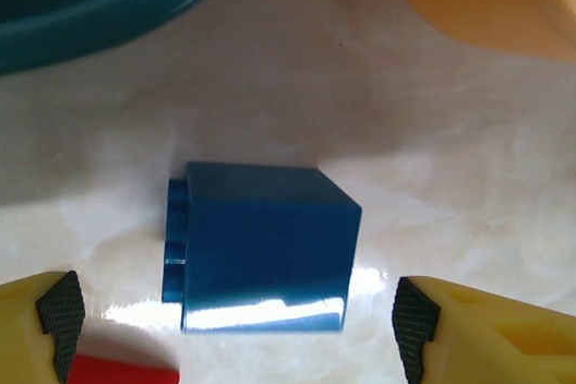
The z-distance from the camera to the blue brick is 4 inches.
